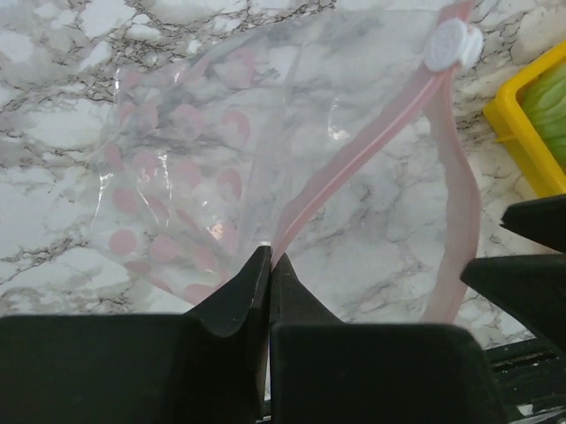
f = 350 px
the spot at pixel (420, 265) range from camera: 15 inches
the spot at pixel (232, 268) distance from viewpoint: 15 inches
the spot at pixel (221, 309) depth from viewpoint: 3 inches
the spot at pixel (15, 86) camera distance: 14 inches
